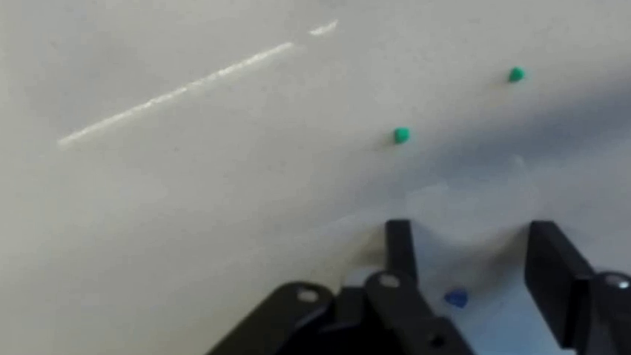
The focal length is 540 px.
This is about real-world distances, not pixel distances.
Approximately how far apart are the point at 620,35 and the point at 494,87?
0.114 ft

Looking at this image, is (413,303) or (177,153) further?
(177,153)

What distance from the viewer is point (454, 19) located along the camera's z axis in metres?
0.140

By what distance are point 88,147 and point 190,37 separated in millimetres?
46

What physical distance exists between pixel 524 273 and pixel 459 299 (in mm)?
23

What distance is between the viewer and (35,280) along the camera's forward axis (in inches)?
7.43

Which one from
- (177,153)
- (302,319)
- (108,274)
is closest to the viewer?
(302,319)

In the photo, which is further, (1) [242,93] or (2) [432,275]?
(2) [432,275]

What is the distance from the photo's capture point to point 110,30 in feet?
0.491

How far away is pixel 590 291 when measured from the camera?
11.7 cm

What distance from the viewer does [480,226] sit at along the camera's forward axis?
16.5 centimetres

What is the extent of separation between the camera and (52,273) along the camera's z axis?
0.187 meters

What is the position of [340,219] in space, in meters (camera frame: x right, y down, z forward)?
(0.008, 0.013, 0.169)

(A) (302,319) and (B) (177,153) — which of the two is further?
(B) (177,153)

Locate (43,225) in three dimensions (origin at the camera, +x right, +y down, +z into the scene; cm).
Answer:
(-8.4, 1.5, 17.9)

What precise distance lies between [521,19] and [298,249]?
0.094 metres

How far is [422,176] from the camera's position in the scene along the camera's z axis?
160 mm

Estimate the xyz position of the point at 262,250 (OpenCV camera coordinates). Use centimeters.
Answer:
(-1.7, 2.3, 17.6)

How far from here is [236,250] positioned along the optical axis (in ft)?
0.580

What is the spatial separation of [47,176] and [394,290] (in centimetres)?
11.2

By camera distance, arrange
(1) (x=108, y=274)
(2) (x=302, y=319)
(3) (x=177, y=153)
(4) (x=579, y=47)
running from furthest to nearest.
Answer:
(1) (x=108, y=274), (3) (x=177, y=153), (4) (x=579, y=47), (2) (x=302, y=319)

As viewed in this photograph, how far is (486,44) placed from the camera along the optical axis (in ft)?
0.466

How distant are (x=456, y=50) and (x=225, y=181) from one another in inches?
3.02
